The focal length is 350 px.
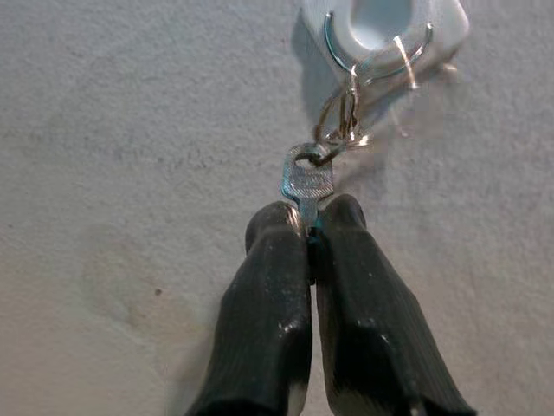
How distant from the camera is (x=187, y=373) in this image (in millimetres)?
187

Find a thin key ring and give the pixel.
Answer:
(340,122)

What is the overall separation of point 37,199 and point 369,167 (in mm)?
169

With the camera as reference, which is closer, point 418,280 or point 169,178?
point 418,280

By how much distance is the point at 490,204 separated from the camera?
0.116 meters

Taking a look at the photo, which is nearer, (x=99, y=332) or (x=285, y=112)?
(x=285, y=112)

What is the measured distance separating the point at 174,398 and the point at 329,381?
0.160 meters

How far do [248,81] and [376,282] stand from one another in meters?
0.094

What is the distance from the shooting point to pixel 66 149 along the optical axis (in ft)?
0.550

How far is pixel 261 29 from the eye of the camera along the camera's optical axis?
0.125 meters

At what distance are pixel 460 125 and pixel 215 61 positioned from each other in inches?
3.52

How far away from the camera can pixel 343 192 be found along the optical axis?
0.129 meters

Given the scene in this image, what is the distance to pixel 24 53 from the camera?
159mm

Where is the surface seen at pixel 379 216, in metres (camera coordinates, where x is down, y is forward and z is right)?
(0.005, 0.128, 0.037)

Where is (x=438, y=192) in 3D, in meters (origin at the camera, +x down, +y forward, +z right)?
(-0.003, 0.120, 0.055)

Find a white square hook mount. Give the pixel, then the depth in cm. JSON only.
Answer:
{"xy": [451, 22], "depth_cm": 10.3}

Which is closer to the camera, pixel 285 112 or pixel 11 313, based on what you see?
pixel 285 112

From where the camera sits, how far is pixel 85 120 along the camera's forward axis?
16.0cm

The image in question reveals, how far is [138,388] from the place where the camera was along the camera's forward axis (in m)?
0.203
